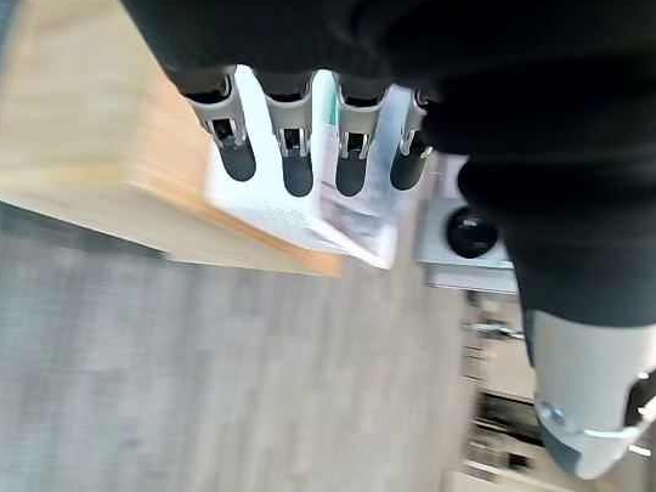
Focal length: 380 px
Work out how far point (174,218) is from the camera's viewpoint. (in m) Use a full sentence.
The camera is separated from point (174,218) by 0.438 meters.
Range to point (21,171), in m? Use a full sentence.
Along the camera's viewing axis, point (21,171) is 0.454 meters out.
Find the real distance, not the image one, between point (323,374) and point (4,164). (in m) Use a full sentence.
Measured point to point, point (323,374) and point (4,164) are 1.081 meters apart.
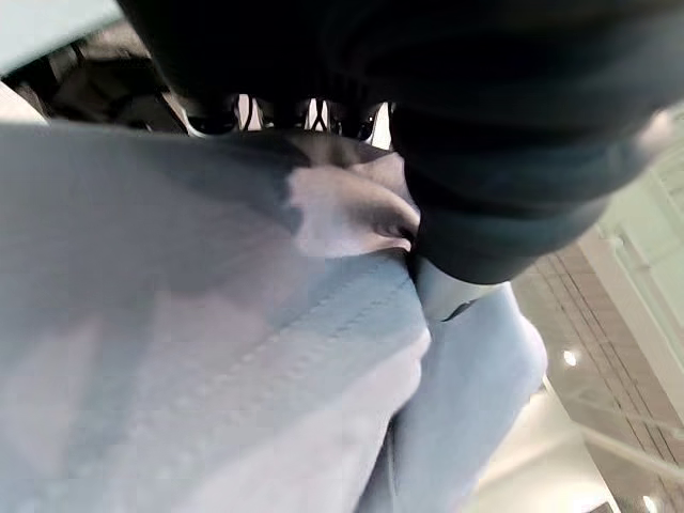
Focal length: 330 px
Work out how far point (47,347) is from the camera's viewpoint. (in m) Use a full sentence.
The camera is separated from point (47,347) by 0.075 meters.
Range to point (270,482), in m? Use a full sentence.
Along the camera's viewing axis, point (270,482) is 0.076 meters out.
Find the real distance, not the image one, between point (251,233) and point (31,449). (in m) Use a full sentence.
Measured point to point, point (251,233) and point (31,449) are 0.067 meters apart.
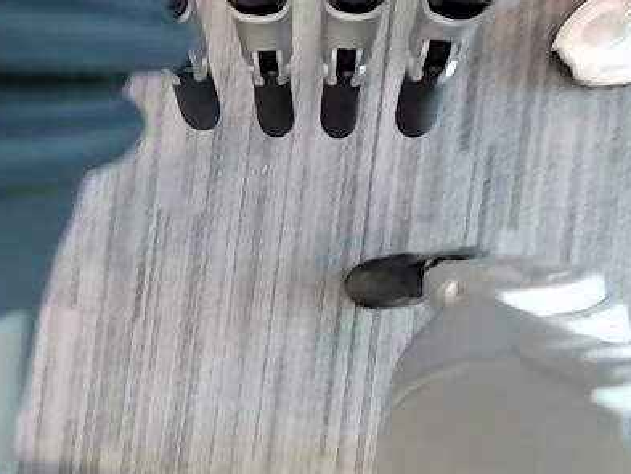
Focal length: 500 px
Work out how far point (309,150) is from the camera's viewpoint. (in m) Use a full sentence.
The camera is separated from point (309,150) by 0.640 meters.
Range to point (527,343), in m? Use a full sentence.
Along the camera's viewing axis, point (527,343) is 0.201 meters out.
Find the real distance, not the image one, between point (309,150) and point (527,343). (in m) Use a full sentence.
Measured point to point, point (309,150) and point (527,343) are 0.473 meters apart.
